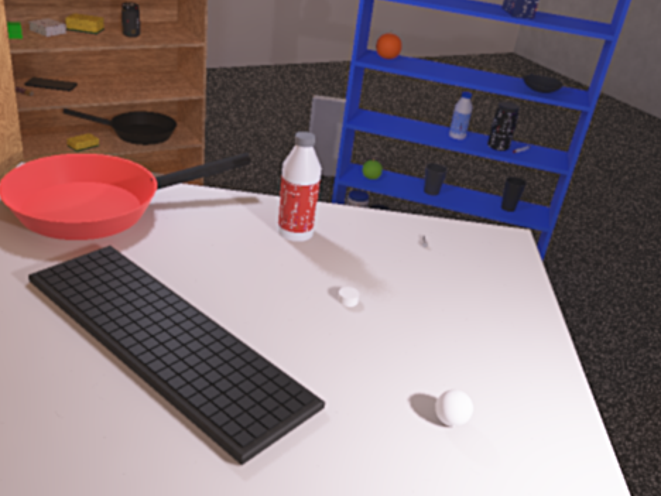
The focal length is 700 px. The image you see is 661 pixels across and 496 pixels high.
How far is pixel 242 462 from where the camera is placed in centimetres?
72.0

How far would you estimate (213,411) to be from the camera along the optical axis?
0.763 metres

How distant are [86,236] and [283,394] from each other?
444 millimetres

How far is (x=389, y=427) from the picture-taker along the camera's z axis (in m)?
0.799

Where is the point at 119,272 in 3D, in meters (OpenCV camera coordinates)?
(-0.294, 0.034, 0.969)

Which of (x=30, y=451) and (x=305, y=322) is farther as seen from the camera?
(x=305, y=322)

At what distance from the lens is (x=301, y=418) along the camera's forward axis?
0.778 meters

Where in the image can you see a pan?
(91,192)

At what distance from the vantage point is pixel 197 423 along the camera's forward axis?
29.83 inches

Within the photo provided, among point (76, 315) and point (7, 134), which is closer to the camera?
point (76, 315)

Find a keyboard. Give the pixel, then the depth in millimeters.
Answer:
(180,352), 840 millimeters

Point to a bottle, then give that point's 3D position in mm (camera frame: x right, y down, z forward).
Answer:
(300, 190), at (-47, -89, 1085)

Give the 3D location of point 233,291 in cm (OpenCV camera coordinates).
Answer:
(-13.7, 6.3, 99.1)

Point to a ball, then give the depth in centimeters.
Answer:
(454, 407), 79.0 centimeters

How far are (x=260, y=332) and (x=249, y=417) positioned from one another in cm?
17.4

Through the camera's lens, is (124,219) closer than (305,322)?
No

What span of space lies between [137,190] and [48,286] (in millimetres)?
303

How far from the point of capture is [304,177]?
1075 mm

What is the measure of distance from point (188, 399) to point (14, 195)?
542 mm

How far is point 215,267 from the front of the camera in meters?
1.038

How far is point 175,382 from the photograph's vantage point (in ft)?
2.609
